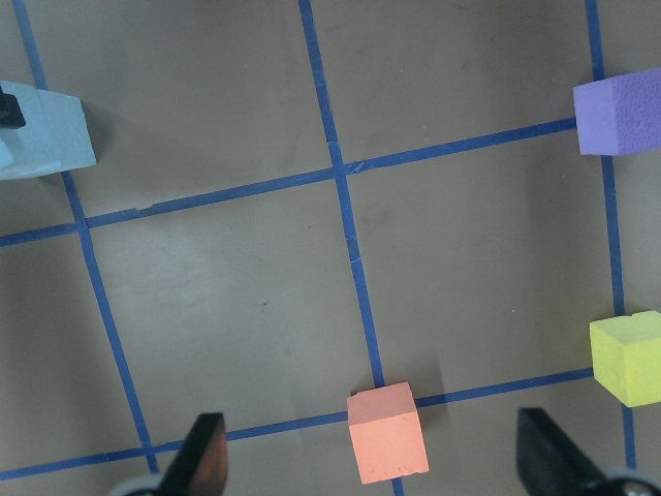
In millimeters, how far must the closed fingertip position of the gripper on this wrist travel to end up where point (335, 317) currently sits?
294

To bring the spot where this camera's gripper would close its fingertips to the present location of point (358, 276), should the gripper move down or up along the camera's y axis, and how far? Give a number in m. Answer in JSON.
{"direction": "up", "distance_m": 0.033}

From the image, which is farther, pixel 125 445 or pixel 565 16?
pixel 125 445

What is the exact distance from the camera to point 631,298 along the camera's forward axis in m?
0.446

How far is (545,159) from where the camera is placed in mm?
422

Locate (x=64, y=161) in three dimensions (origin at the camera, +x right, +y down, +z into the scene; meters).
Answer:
(-0.211, -0.069, 0.378)

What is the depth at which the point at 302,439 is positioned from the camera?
0.480 meters

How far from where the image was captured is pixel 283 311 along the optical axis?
454 millimetres

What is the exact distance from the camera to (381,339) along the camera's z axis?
0.458 m

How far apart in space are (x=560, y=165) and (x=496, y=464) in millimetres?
299

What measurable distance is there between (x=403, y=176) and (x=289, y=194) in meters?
0.103

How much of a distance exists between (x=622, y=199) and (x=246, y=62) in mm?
353

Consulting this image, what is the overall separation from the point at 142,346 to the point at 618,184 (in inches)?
18.31

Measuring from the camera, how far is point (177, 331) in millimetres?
459

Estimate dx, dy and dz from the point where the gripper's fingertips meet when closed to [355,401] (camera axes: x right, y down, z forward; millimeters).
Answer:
(10, 85, 289)

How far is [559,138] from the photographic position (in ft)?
1.371

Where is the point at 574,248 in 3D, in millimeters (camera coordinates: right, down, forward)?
(222, -1, 438)

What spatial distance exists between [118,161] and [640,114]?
0.426 metres

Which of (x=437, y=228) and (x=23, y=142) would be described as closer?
(x=23, y=142)

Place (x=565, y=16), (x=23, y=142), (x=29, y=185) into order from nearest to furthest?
(x=23, y=142)
(x=565, y=16)
(x=29, y=185)

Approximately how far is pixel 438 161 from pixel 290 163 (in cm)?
13.1

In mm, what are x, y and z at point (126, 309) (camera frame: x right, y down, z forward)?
(-195, 57, 456)

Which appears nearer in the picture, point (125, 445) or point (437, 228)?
point (437, 228)

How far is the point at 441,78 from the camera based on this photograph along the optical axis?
1.342 feet

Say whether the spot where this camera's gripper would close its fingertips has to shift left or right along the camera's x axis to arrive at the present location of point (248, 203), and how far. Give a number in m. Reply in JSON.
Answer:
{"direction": "left", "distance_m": 0.088}

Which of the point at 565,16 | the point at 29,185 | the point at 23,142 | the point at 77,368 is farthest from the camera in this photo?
the point at 77,368

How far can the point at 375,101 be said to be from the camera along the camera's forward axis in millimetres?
414
